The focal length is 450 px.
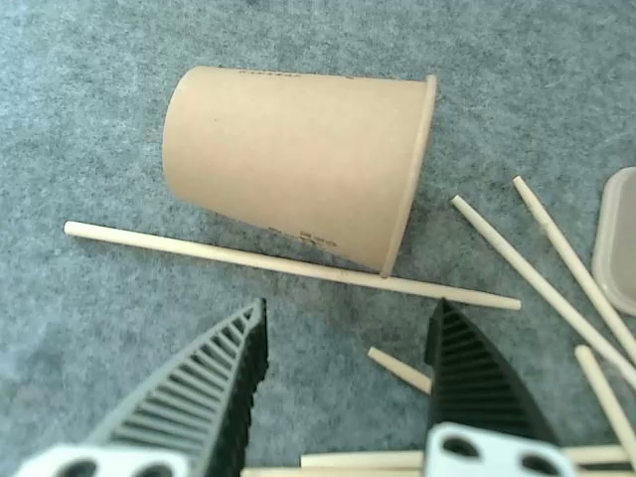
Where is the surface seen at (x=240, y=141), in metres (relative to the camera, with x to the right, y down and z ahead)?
(-0.023, -0.031, 0.139)

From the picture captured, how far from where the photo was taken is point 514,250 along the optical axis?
0.598ft

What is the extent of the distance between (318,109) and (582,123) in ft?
0.450

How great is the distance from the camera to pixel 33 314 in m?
0.175

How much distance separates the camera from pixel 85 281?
0.179 metres

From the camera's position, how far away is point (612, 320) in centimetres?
17.6

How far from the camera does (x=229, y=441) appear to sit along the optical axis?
8.7cm

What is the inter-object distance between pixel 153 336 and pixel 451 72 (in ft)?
0.567

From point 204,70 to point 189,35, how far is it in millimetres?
69

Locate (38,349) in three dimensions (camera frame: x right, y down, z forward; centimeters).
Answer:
(-10.6, 4.2, 17.2)

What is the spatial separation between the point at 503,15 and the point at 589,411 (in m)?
0.179

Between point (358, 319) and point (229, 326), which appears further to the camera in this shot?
point (358, 319)

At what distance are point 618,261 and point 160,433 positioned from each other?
0.178m

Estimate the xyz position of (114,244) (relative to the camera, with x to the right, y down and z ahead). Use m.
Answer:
(-0.082, 0.002, 0.183)

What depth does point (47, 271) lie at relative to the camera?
18.0cm

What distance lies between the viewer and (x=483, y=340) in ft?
0.355

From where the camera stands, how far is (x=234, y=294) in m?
0.179

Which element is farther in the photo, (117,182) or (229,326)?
(117,182)

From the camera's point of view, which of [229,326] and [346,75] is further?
[346,75]

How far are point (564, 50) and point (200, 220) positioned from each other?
185mm

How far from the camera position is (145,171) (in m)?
0.192
